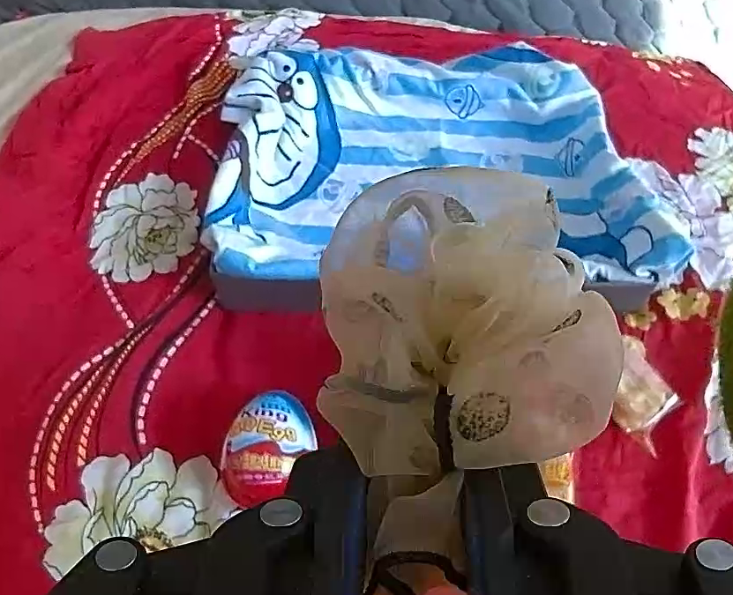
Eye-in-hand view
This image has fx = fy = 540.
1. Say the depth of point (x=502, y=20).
Approximately 62.5 centimetres.
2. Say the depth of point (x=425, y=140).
Approximately 46.0 centimetres.
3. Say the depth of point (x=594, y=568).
Approximately 6.1 centimetres.
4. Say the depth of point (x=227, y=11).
Approximately 55.4 centimetres.
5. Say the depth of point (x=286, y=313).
Approximately 36.3 centimetres.
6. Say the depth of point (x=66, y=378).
Approximately 31.0 centimetres.
